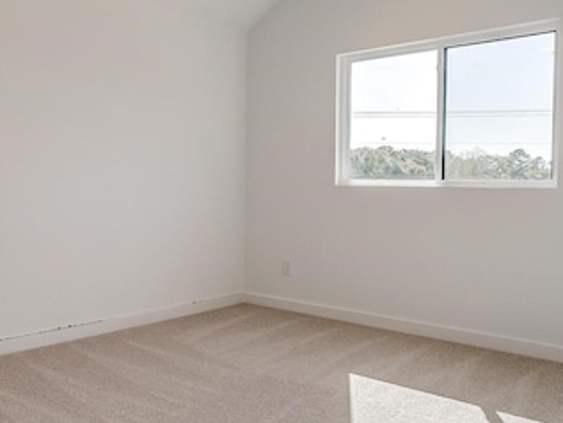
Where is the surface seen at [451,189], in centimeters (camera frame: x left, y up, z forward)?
(-114, 16, 423)

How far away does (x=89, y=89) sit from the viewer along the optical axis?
3817mm

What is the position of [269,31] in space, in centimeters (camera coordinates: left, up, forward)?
(13, 160, 504)

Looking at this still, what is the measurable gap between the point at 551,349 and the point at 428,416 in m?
1.41

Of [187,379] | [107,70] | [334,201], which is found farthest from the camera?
[334,201]

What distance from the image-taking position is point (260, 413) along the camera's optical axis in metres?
2.75

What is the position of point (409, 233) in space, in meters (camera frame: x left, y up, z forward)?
(-0.90, -0.16, 4.42)

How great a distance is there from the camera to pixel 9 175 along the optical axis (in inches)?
131

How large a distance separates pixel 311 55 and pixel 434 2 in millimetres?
1003

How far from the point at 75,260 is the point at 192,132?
60.8 inches

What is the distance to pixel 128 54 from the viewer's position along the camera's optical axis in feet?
13.5

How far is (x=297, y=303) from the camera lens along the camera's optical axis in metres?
4.94

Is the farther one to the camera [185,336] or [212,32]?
[212,32]

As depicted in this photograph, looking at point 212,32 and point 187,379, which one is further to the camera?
point 212,32

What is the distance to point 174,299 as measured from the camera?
15.1 feet

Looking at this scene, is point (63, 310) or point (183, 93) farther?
point (183, 93)

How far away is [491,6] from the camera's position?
4036mm

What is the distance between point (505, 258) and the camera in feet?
13.3

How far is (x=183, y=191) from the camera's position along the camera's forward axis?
15.2 feet

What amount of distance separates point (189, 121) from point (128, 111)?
651 millimetres

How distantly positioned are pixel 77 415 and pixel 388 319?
2619mm

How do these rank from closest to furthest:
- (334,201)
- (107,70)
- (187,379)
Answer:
(187,379), (107,70), (334,201)

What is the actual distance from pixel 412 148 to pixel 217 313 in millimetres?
2030
